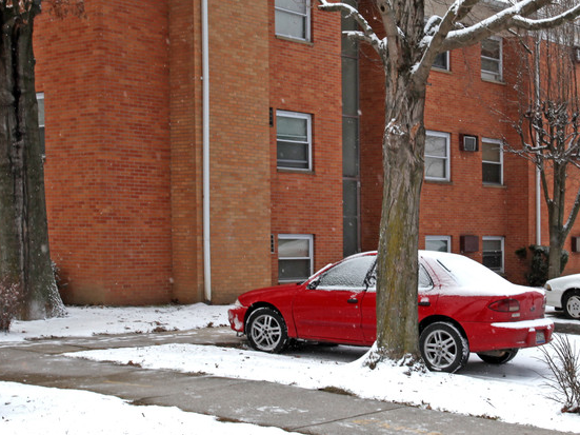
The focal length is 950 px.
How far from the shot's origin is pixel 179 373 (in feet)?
33.8

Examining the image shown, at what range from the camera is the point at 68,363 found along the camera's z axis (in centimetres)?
1100

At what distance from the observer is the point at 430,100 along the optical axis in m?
24.4

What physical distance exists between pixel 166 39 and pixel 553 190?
11.2 metres

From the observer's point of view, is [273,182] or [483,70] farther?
[483,70]

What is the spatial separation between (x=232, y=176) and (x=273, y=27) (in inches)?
150

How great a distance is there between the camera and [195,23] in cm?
1826

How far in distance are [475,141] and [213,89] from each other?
9860 mm

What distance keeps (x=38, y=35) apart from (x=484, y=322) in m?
11.5

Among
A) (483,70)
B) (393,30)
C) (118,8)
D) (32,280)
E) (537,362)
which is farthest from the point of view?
(483,70)

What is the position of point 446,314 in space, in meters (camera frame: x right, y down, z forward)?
(1.84, 1.13, 11.11)

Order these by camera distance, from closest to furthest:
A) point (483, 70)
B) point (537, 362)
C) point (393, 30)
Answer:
point (393, 30) < point (537, 362) < point (483, 70)

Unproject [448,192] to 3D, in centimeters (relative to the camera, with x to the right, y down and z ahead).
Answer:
(424, -67, 2506)

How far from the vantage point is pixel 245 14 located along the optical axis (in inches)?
750

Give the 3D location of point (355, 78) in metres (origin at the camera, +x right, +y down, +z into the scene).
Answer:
(1.63, -3.48, 23.48)

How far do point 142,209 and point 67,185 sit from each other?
4.76 ft

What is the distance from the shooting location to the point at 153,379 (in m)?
9.89

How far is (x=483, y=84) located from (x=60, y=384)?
18.9 metres

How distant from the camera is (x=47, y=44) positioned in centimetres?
1834

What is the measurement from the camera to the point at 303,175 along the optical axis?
68.3 feet

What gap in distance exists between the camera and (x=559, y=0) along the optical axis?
19603 millimetres

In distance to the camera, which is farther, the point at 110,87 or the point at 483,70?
the point at 483,70

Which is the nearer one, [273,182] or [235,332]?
[235,332]
